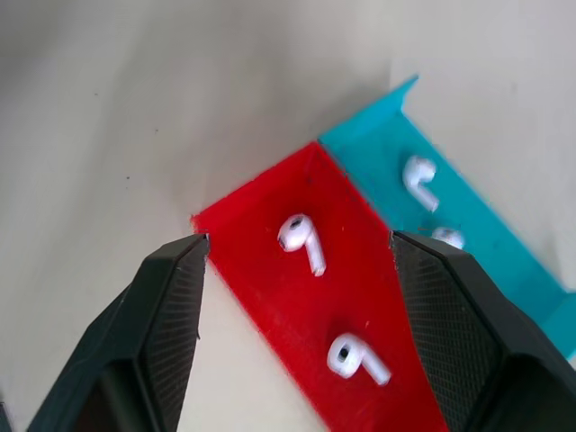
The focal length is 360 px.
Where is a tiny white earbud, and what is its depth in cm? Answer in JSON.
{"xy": [348, 353], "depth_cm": 16.5}
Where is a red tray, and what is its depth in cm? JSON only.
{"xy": [299, 310], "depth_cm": 17.9}
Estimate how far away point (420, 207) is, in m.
0.203
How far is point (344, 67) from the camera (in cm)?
23.8
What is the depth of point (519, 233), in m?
0.215
